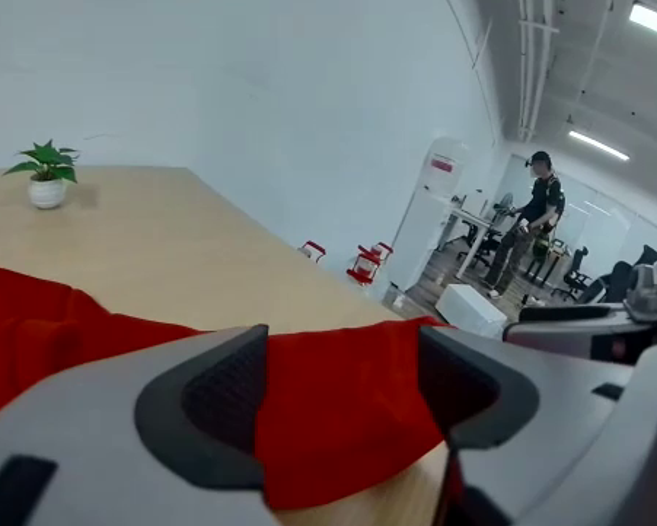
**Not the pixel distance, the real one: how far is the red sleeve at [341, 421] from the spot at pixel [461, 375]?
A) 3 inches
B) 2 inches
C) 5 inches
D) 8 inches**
C) 5 inches

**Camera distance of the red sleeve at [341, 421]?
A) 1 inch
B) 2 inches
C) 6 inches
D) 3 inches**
C) 6 inches

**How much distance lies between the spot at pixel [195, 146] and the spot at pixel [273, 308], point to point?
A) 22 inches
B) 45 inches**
A) 22 inches

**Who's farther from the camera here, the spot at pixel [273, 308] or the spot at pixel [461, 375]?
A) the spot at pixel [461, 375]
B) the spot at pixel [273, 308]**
B) the spot at pixel [273, 308]

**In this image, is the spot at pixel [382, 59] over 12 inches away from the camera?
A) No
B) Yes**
B) Yes

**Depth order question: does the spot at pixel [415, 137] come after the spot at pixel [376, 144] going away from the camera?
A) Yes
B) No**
A) Yes

